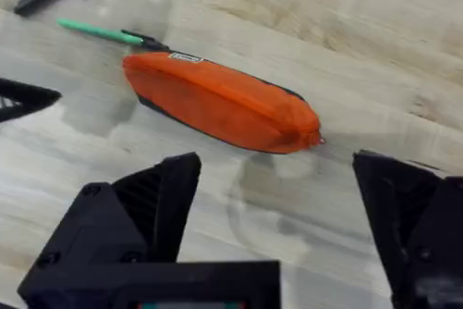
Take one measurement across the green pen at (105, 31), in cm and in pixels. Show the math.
Actual span ≈ 14.9 cm
Endpoints: (58, 19), (169, 48)
Apparent span = sqrt((169 - 58)^2 + (48 - 19)^2) = 115 px
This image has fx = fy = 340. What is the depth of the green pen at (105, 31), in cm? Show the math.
Distance from the camera = focal length * actual span / apparent span = 340 * 14.9 / 115 = 44.1 cm
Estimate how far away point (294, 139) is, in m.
0.37
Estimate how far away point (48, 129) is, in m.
0.44
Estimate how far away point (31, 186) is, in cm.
43.7
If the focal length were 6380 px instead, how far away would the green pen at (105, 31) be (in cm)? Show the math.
Distance from the camera = focal length * actual span / apparent span = 6380 * 14.9 / 115 = 826.6 cm
